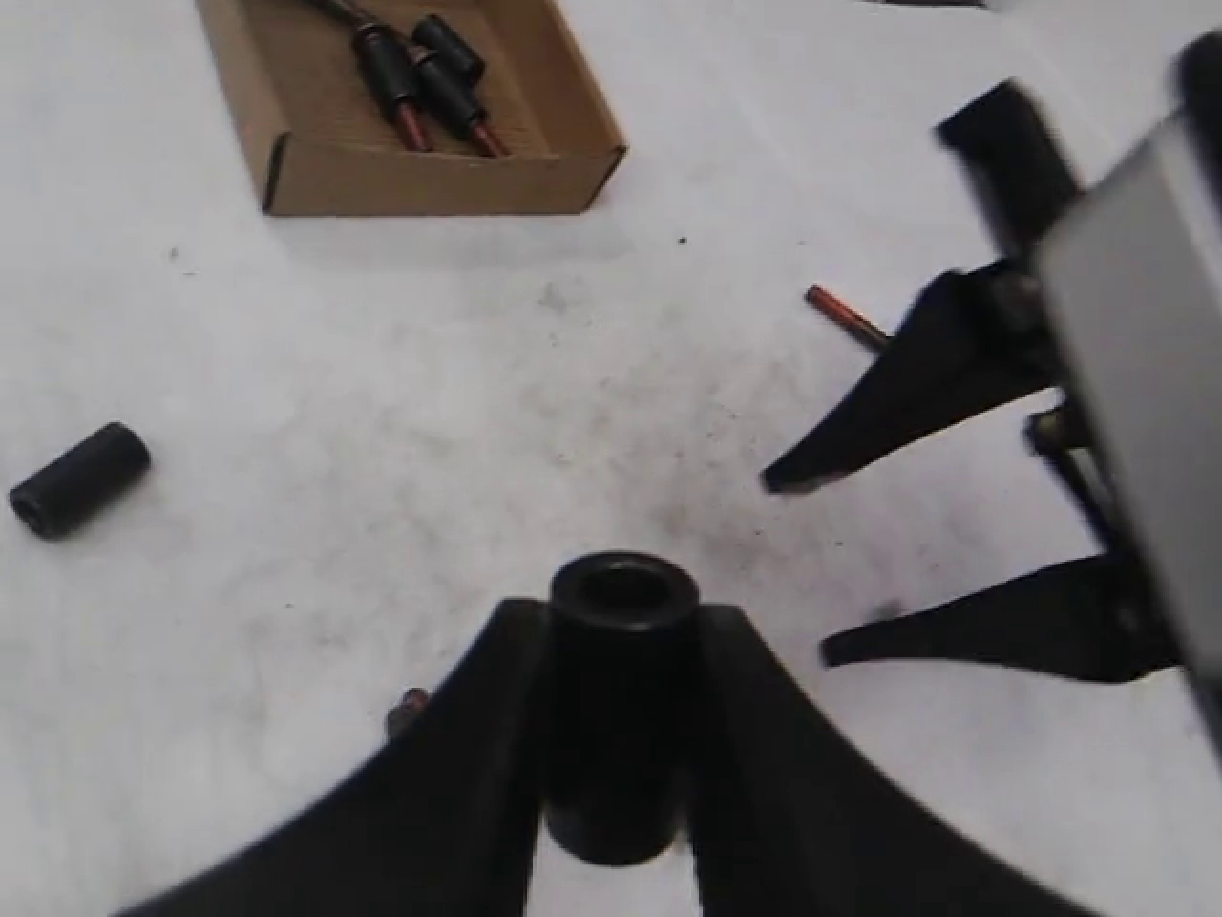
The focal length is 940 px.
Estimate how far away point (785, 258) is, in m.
0.490
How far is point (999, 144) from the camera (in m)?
0.211
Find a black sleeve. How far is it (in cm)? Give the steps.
Pixel: (615, 755)
Edges: (619, 866), (629, 553)
Size in the image = sqrt((629 - 619)**2 + (866 - 553)**2) = 313 px
Real size ~ 3.7 cm
Distance from the camera = focal length * real size / size in the image = 940 * 3.7 / 313 = 11.1 cm
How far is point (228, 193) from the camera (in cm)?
35.7
